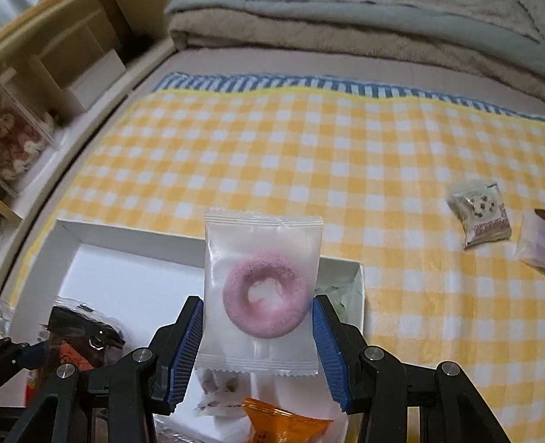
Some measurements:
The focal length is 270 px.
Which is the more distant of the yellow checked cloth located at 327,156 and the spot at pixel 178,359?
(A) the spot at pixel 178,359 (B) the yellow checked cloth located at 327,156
B

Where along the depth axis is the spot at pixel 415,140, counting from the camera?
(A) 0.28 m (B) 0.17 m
A

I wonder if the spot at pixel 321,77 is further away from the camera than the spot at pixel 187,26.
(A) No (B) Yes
A

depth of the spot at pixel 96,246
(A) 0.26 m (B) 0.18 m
A

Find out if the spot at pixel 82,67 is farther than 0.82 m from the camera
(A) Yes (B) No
B

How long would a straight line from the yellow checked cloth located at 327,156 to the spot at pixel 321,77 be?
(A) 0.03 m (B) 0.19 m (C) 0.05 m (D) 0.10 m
B

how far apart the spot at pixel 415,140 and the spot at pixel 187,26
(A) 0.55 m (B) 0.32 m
A

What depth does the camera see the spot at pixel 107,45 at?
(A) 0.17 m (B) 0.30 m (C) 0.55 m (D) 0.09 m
C

